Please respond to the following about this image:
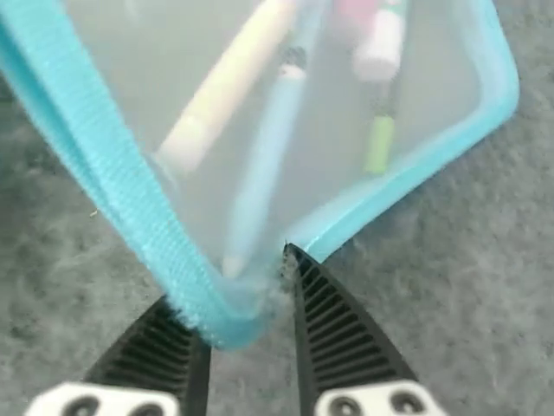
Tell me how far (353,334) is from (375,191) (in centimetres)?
8.4

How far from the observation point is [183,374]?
0.084 metres

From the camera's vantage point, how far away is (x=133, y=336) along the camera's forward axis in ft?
0.285

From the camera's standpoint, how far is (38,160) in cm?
16.0

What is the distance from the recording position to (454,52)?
0.603 ft

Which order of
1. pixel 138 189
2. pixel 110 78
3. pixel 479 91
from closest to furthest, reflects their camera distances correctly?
pixel 138 189
pixel 110 78
pixel 479 91

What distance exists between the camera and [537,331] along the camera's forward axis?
202 millimetres

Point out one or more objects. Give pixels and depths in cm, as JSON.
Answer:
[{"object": "cream pen", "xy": [229, 87], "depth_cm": 15.5}, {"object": "pale blue pen", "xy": [268, 156], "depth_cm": 15.9}]

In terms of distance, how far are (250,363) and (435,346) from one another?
9.1cm

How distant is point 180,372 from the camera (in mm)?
85

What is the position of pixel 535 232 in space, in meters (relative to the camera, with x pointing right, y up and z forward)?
(0.130, -0.013, 0.204)

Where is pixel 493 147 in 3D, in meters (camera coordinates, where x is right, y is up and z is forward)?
(0.107, 0.031, 0.200)

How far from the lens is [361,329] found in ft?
0.308

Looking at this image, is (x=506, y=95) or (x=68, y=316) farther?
(x=506, y=95)

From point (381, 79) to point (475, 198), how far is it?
0.256 ft

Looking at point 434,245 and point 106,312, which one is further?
point 434,245

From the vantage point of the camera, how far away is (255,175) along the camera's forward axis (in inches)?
6.18

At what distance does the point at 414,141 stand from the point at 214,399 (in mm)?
144
